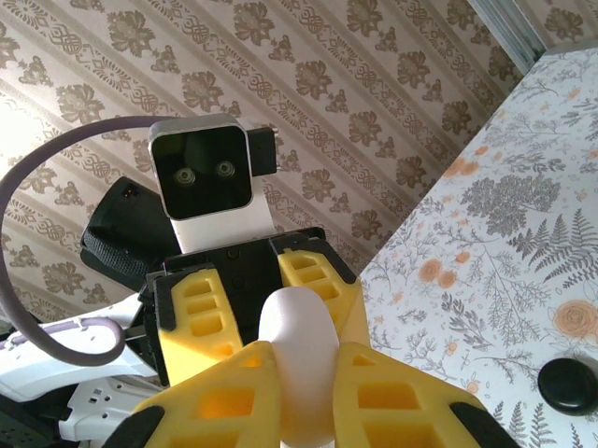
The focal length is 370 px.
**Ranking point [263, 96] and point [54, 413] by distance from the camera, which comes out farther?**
point [263, 96]

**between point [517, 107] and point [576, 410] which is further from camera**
point [517, 107]

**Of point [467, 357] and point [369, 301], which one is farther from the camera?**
point [369, 301]

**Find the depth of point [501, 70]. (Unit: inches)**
about 28.7 inches

